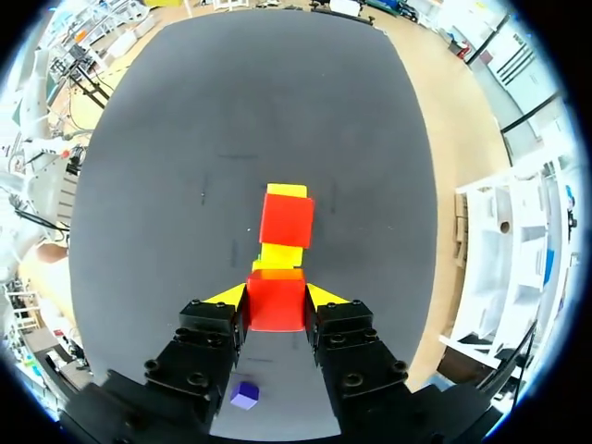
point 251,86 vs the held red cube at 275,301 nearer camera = the held red cube at 275,301
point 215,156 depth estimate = 9.5 inches
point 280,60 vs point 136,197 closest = point 136,197
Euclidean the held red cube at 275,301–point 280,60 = 14.5 inches
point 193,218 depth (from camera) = 9.1 inches
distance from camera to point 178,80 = 10.3 inches
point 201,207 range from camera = 9.2 inches
